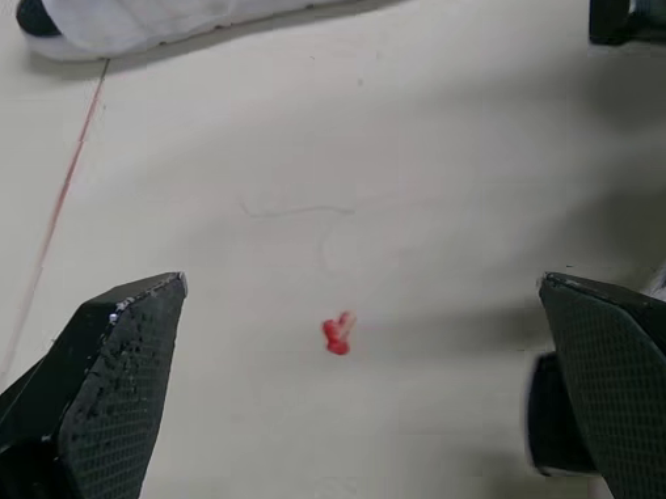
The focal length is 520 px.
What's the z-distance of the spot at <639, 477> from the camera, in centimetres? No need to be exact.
The spot at <639, 477> sits about 7 centimetres away.

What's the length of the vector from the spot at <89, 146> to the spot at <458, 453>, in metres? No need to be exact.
Estimated: 0.20 metres.

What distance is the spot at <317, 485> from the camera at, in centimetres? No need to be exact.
It's about 13 centimetres away.

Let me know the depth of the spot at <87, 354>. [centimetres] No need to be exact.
6 centimetres.

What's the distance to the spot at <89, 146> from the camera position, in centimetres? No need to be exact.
Looks like 23 centimetres.

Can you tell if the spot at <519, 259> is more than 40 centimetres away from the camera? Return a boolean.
False

